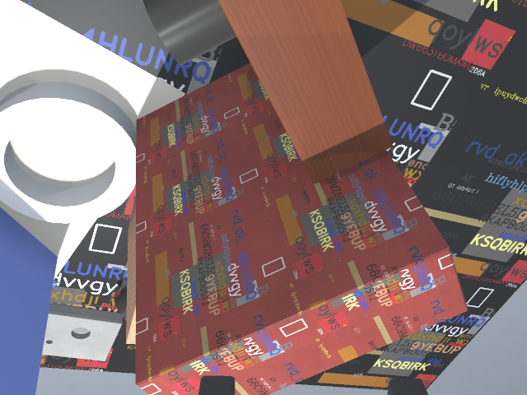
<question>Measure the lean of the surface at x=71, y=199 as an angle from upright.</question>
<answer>0°.</answer>
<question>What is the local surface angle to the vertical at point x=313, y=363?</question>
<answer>90°.</answer>
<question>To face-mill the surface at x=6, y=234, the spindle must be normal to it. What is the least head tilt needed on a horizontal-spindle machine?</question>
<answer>0°.</answer>
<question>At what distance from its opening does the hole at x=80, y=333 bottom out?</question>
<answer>0.6 cm.</answer>
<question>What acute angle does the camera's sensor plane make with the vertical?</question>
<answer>50°.</answer>
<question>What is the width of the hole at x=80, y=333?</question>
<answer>1.8 cm.</answer>
